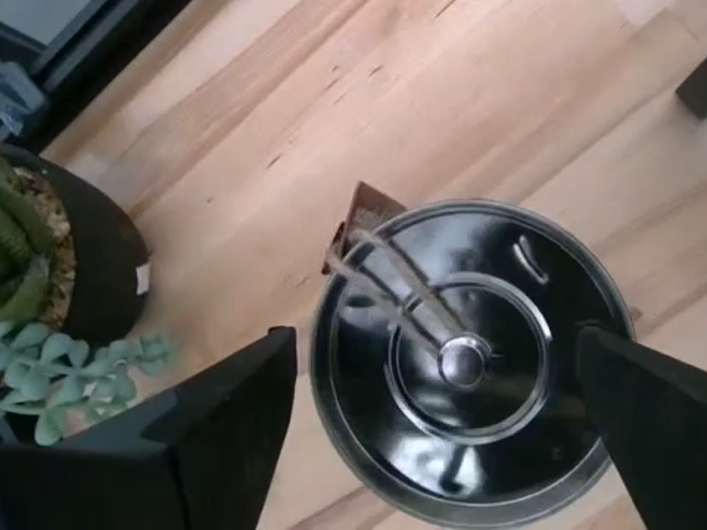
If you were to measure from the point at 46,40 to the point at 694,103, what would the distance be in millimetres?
310

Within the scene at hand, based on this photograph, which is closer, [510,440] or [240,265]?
[510,440]

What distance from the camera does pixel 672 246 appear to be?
171 mm

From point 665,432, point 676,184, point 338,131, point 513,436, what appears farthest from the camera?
point 338,131

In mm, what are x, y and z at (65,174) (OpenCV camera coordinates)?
(-117, -37, 206)

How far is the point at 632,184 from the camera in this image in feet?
0.579

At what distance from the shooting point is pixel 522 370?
4.18 inches

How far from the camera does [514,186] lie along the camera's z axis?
0.626ft

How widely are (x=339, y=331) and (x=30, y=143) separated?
22.8 centimetres

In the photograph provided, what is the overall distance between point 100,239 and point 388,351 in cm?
14.1

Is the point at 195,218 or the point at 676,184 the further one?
the point at 195,218

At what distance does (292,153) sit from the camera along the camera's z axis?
0.223 meters

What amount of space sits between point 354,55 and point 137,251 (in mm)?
131

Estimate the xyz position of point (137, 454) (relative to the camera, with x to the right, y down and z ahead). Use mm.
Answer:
(-25, 22, 57)

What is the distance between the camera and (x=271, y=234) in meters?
0.224

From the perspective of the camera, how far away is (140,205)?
0.811ft

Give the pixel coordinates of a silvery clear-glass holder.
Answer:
(463, 361)

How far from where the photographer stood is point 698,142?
0.169 meters
